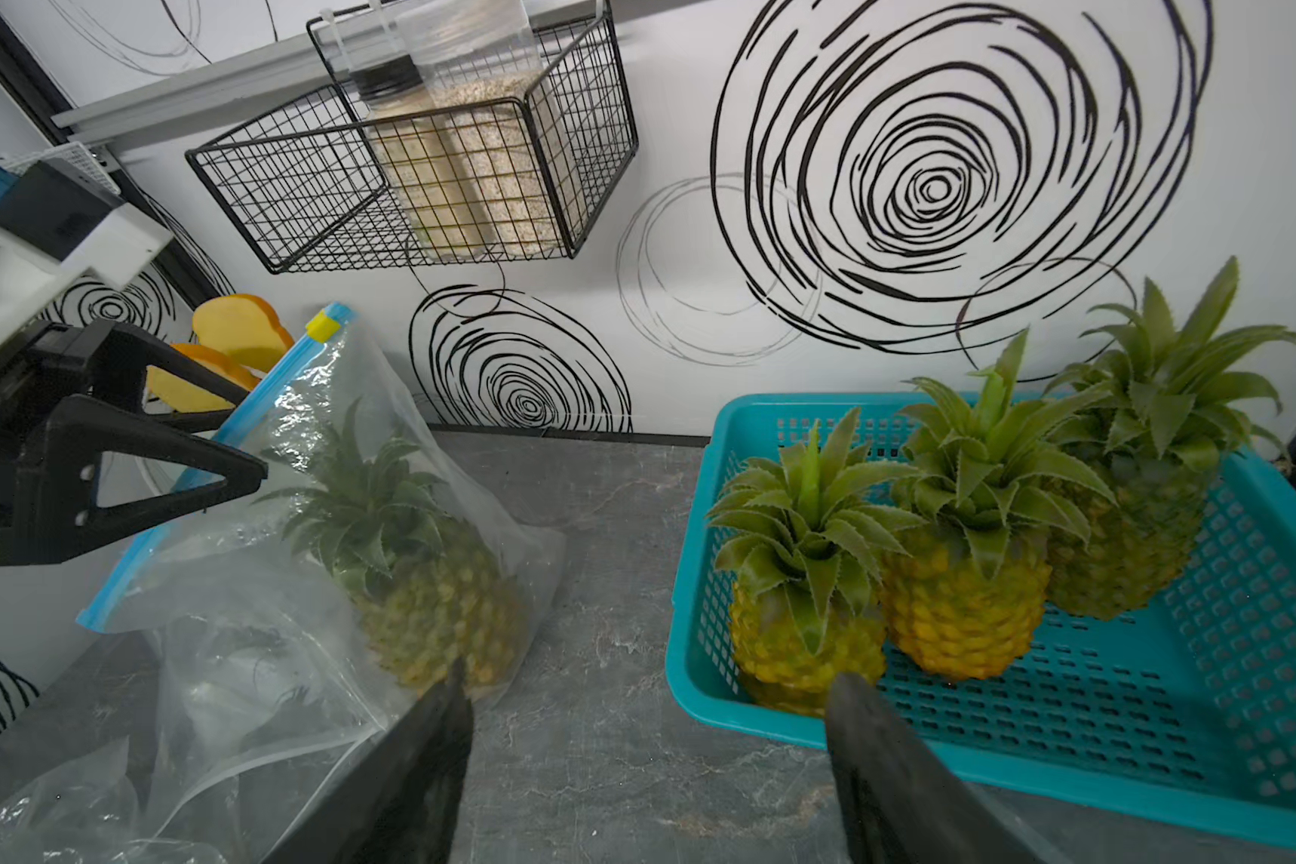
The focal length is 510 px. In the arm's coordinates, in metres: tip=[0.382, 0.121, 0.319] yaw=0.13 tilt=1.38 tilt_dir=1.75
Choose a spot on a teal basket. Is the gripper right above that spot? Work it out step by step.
Teal basket: pixel (1200, 714)
Spot straight below the gripper: below the picture
Gap right in the picture ≈ 0.276 m
Gap up in the picture ≈ 0.098 m
Picture right, in the arm's axes = (cos(yaw), sin(yaw)) = (cos(0.13), sin(0.13)) = (0.992, 0.130)
Picture up, in the arm's axes = (-sin(yaw), cos(yaw)) = (-0.130, 0.992)
Move = gap right × picture right + gap up × picture up = 0.276 × (0.992, 0.130) + 0.098 × (-0.130, 0.992) = (0.261, 0.133) m
Goal = tip + move = (0.382, 0.121) + (0.261, 0.133) = (0.643, 0.254) m
Distance to move = √(0.261² + 0.133²) = 0.293 m
Lined up (within 0.02 m)? 0.293 ≥ 0.02, so no
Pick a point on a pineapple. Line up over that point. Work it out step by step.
Pineapple: pixel (1159, 435)
Spot straight below the gripper: below the picture
Gap right in the picture ≈ 0.236 m
Gap up in the picture ≈ 0.155 m
Picture right, in the arm's axes = (cos(yaw), sin(yaw)) = (cos(0.13), sin(0.13)) = (0.992, 0.130)
Picture up, in the arm's axes = (-sin(yaw), cos(yaw)) = (-0.130, 0.992)
Move = gap right × picture right + gap up × picture up = 0.236 × (0.992, 0.130) + 0.155 × (-0.130, 0.992) = (0.214, 0.184) m
Goal = tip + move = (0.382, 0.121) + (0.214, 0.184) = (0.596, 0.305) m
Distance to move = √(0.214² + 0.184²) = 0.282 m
Lined up before moving (within 0.02 m)? 0.282 ≥ 0.02, so no
